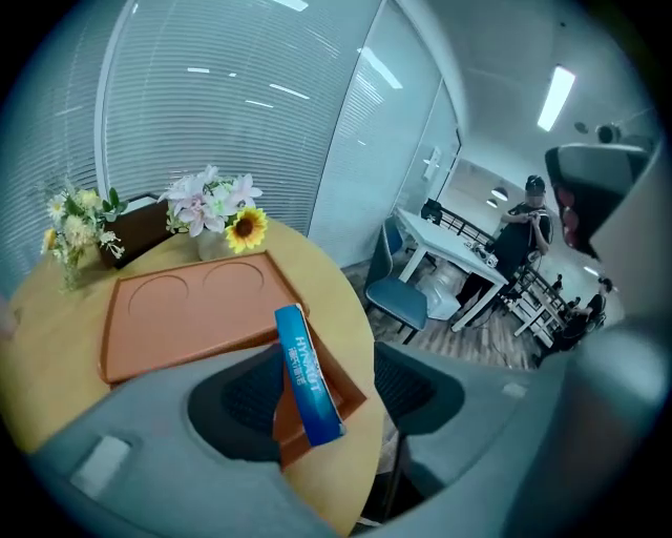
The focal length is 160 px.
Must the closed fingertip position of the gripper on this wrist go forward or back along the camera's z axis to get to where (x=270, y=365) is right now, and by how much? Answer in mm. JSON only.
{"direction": "back", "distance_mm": 37}

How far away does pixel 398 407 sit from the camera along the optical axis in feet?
0.21

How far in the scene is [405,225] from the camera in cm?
137.6

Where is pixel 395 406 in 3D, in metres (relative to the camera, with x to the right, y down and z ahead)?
(0.034, 0.076, 0.067)

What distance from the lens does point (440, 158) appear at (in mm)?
1868

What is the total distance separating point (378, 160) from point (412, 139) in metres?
0.57

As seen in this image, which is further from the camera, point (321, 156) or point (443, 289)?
point (443, 289)

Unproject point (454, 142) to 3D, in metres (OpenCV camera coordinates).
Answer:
(2.123, -2.206, 1.946)

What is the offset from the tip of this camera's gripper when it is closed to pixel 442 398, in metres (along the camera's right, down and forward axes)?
(0.033, -0.004, -0.068)

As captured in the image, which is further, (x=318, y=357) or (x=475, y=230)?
(x=475, y=230)

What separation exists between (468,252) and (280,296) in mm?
1600

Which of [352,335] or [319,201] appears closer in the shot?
[352,335]

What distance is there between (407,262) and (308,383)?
262.0 cm

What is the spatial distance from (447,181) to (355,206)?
9.791ft

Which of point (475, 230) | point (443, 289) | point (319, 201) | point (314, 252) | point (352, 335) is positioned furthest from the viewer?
point (475, 230)

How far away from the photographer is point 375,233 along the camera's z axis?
72.63 inches

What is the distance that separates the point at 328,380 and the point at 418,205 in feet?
9.12

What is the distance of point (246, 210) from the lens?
0.26 meters

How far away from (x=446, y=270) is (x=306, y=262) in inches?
115.24

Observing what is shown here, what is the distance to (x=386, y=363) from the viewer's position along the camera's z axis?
3.00 inches

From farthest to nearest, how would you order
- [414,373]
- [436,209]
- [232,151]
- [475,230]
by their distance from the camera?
[475,230], [436,209], [232,151], [414,373]

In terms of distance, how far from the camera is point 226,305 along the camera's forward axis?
0.551 ft

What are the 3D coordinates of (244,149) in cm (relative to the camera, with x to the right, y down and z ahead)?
(-40.1, -52.9, 55.8)

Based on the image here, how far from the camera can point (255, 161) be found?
2.054 ft

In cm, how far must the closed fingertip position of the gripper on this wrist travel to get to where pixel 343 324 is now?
18.1

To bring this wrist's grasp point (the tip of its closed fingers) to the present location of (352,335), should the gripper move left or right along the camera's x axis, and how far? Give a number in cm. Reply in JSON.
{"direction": "right", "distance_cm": 2.5}

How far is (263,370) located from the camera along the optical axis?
66 mm
